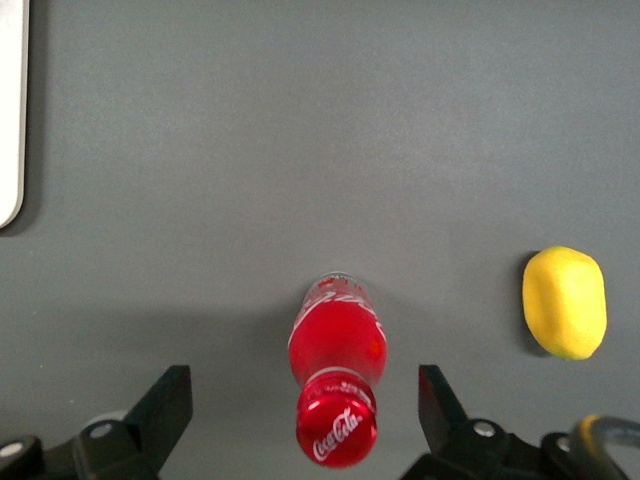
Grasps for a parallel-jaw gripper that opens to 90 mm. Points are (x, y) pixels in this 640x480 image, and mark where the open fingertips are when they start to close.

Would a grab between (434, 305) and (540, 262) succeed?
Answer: No

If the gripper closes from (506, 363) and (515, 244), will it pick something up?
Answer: No

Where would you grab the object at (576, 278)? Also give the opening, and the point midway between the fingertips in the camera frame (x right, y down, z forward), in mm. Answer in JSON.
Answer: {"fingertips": [[552, 359], [559, 239]], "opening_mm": 90, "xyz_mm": [172, 44, 285]}

